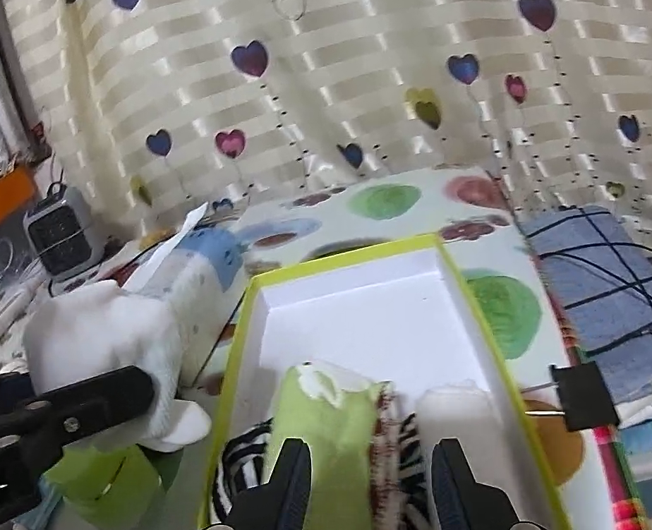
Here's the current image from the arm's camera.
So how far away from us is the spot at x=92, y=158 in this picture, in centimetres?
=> Approx. 68.5 centimetres.
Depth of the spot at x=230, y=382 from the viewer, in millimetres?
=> Approx. 253 millimetres.
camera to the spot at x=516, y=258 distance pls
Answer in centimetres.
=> Approx. 33.6 centimetres.
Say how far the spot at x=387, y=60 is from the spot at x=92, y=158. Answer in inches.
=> Approx. 20.5 inches.
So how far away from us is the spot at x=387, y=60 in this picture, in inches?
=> Approx. 24.3 inches.
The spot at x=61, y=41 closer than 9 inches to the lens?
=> No.
